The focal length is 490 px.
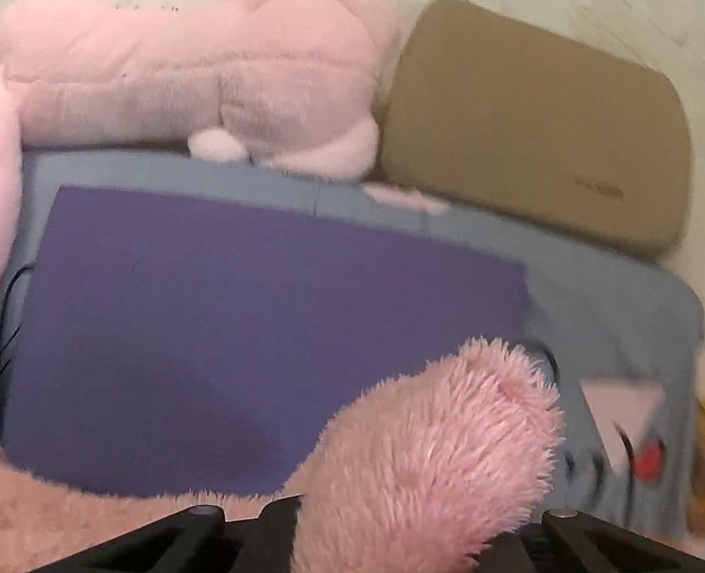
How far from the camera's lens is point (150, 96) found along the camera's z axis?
490mm

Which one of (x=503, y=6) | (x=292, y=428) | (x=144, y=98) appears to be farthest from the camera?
(x=503, y=6)

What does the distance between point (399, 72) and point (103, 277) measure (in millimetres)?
380

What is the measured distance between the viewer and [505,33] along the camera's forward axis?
53.2cm

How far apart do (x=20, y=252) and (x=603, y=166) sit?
685mm

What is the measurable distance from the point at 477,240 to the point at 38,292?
45.8cm

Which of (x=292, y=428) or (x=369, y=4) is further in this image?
(x=369, y=4)

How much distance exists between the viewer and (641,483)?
1.392 feet

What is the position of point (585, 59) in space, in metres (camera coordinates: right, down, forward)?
(0.285, -0.300, 0.526)

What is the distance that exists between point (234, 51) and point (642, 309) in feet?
1.685

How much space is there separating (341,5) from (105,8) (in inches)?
11.68

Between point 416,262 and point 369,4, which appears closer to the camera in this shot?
point 416,262

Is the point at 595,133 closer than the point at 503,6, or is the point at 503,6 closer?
the point at 595,133

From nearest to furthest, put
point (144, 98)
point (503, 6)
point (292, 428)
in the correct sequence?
point (292, 428) → point (144, 98) → point (503, 6)

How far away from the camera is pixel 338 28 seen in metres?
0.482

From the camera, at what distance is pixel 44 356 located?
43.1 centimetres

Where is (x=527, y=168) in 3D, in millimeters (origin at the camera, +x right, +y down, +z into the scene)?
(185, -133, 497)

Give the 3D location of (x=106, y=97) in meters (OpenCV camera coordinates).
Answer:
(-0.284, -0.228, 0.490)

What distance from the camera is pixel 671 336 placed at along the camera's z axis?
0.456 metres

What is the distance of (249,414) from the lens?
41.0cm

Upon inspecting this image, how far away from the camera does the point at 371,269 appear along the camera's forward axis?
16.88 inches

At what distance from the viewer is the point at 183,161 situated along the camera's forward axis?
50.9 cm

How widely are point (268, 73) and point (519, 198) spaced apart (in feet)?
0.958
